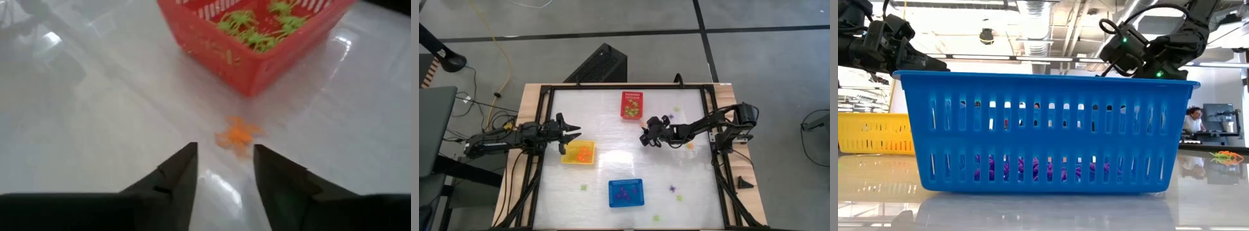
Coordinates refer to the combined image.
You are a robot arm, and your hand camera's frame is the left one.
Question: How far apart are the jaw tips and the orange trinket at column 238, row 135?
Answer: 1.7in.

